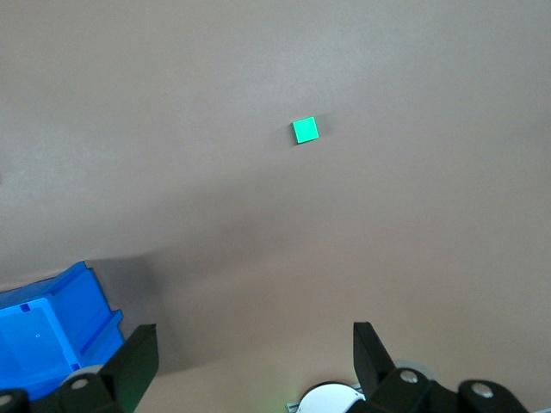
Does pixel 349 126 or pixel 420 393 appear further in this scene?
pixel 349 126

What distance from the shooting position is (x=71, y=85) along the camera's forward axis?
1.796 feet

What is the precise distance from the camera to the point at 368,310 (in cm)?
66.1

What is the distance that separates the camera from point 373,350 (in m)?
0.121

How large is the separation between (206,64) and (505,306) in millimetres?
729

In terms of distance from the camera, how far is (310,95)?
1.819 feet

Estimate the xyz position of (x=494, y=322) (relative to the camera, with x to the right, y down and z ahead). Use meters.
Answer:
(0.441, 0.233, 0.670)

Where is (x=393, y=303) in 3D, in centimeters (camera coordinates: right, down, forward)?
(22.8, 18.9, 65.7)

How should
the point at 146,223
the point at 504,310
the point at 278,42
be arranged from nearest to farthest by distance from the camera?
the point at 278,42 < the point at 146,223 < the point at 504,310

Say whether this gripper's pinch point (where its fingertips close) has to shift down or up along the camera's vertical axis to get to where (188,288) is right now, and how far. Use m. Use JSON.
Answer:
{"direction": "down", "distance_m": 0.097}

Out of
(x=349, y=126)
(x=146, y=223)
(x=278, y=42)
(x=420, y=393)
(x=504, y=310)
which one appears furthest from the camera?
(x=504, y=310)

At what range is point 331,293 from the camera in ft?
2.136

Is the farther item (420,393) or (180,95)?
(180,95)

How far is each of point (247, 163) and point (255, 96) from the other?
113 mm

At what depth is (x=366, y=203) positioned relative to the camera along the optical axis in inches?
23.78

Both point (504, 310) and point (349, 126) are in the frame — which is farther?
point (504, 310)

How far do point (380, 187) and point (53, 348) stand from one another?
70.4cm

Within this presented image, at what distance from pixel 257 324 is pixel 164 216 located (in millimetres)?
282

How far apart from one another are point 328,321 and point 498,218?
0.375 meters

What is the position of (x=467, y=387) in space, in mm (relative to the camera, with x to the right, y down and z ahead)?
(56, 53, 97)

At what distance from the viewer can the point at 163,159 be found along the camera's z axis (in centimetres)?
58.0

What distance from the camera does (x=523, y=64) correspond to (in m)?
0.544

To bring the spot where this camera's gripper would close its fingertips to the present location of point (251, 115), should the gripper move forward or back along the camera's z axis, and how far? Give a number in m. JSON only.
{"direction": "forward", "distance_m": 0.399}

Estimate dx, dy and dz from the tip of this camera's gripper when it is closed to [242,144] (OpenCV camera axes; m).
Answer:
(-0.050, -0.168, 0.411)

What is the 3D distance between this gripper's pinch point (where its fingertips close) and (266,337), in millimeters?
552

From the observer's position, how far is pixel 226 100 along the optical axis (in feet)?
1.823

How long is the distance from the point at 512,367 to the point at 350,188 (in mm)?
534
